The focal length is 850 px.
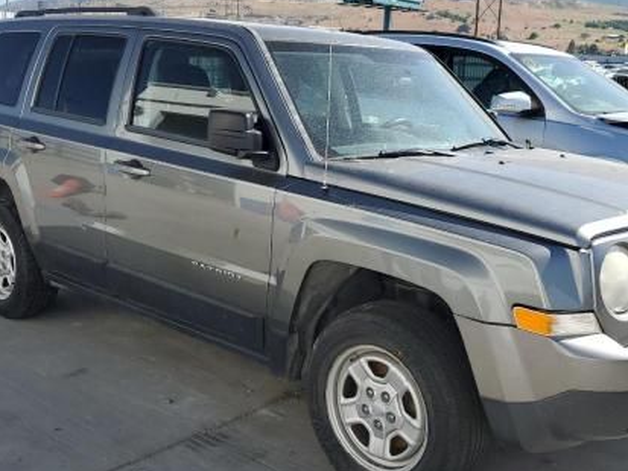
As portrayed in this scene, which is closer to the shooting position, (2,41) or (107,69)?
(107,69)

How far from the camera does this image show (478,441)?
3241mm

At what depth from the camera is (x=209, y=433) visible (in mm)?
4090

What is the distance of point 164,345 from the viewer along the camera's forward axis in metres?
5.23

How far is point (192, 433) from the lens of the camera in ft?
13.4

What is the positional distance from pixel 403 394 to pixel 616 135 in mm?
4295

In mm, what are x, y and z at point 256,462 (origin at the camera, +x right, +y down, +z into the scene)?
(-259, 1023, 3817)

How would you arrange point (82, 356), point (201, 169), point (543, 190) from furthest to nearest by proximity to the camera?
point (82, 356)
point (201, 169)
point (543, 190)

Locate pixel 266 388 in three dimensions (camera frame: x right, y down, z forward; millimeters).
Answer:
(-257, 836, 4641)

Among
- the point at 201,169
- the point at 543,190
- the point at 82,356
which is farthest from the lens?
the point at 82,356

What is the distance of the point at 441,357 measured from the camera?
3185 millimetres

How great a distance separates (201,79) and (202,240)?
0.82m

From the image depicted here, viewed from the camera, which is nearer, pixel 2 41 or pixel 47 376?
pixel 47 376

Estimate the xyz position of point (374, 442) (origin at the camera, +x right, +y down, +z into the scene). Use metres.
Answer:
(0.25, 0.86, 3.50)

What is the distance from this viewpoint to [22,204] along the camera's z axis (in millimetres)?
5260

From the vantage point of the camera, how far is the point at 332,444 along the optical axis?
3.62 m

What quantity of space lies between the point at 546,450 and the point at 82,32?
3.50 metres

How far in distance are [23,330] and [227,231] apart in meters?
2.15

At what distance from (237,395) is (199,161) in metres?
1.30

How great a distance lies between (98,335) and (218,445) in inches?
67.6

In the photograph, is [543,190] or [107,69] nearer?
[543,190]

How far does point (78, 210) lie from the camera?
4.83m

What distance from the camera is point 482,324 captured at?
303 cm
